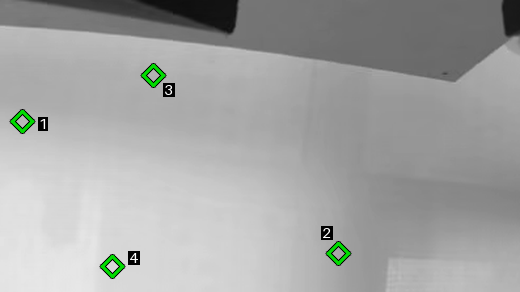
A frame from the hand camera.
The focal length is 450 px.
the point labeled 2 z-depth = 566 mm.
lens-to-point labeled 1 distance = 622 mm.
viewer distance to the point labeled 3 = 620 mm.
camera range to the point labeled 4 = 581 mm.
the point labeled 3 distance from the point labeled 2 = 347 mm.
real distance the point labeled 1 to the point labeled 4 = 255 mm.
